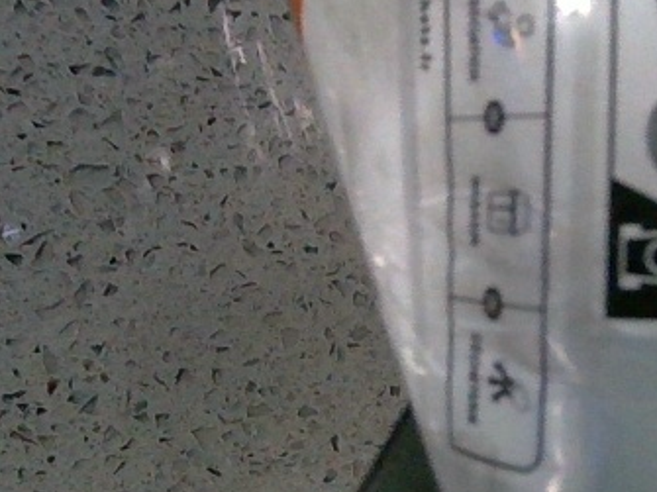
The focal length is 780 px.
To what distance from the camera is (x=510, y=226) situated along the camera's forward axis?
0.184 ft

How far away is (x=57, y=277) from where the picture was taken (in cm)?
13.3

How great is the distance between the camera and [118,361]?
0.14 metres

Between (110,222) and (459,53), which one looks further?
(110,222)

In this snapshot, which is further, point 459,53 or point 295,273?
point 295,273

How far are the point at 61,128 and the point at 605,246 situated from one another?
100 millimetres

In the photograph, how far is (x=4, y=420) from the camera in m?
0.14

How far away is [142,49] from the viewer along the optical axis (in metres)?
0.13

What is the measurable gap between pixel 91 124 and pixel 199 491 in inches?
2.56

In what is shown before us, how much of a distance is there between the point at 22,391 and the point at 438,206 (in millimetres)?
97

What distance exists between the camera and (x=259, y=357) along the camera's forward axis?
0.14 meters

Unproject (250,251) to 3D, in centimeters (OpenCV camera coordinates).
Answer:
(-1.3, 0.1, 13.8)

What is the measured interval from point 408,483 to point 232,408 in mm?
74

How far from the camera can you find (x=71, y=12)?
128mm

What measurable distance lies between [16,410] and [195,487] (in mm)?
32

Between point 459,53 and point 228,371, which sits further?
point 228,371

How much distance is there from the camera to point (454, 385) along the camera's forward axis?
0.202 ft

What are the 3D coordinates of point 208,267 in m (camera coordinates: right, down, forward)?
(-0.020, 0.003, 0.137)

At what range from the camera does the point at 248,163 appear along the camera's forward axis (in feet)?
0.45

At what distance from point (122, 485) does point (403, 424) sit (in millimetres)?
76

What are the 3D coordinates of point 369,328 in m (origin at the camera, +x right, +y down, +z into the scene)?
(0.008, 0.015, 0.143)
